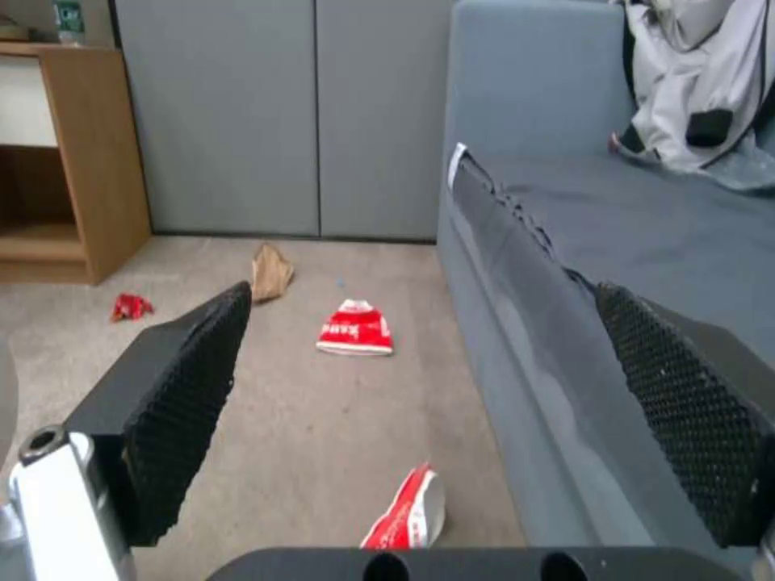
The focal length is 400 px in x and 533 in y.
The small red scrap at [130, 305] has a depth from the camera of 974 mm.
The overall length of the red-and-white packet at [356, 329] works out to 153 mm.
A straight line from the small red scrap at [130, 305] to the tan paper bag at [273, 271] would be 354 mm long.
